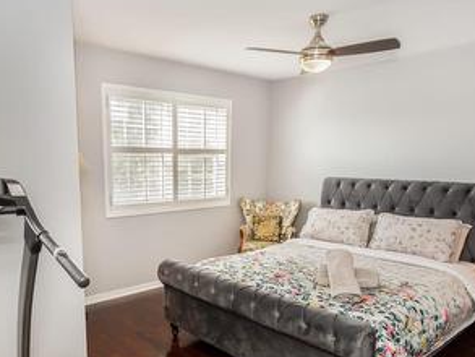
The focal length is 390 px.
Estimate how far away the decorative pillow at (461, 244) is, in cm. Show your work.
Edges: (466, 223), (451, 262)
Physical size ~ 36.8 cm
Size in pixels = sqrt((466 - 451)**2 + (262 - 223)**2) = 42 px
Depth = focal length * physical size / size in pixels = 390 * 36.8 / 42 = 341.7 cm
